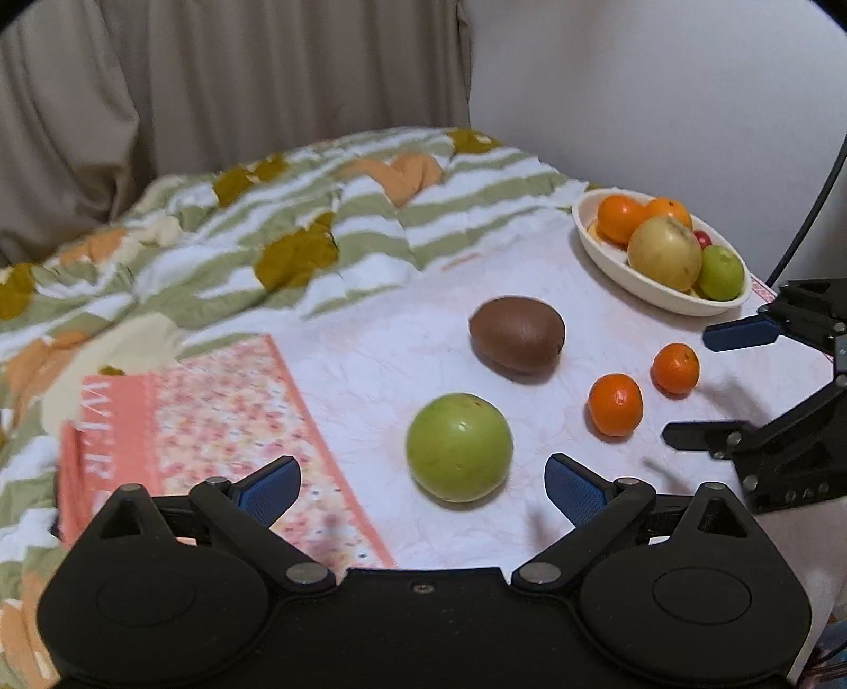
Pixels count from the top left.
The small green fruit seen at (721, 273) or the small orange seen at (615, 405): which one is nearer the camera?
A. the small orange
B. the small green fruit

A

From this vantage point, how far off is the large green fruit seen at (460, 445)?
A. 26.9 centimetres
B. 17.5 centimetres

B

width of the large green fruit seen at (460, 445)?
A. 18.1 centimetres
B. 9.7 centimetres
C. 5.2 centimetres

C

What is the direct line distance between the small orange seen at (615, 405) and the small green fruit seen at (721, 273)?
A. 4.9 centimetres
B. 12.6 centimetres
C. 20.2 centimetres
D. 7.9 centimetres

C

